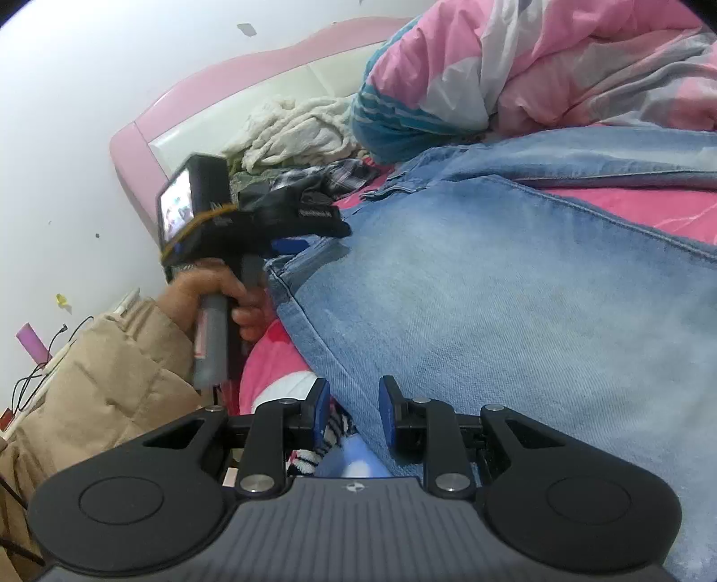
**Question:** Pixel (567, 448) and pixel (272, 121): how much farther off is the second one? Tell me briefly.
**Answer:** Approximately 707 millimetres.

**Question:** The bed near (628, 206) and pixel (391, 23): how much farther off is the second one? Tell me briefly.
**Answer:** Approximately 920 millimetres.

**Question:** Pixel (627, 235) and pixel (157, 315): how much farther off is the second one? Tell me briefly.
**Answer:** Approximately 90 millimetres.

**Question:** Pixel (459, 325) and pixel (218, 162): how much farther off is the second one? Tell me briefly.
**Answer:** Approximately 77 millimetres.

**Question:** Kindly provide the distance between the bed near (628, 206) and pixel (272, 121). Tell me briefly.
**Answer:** ~835 millimetres

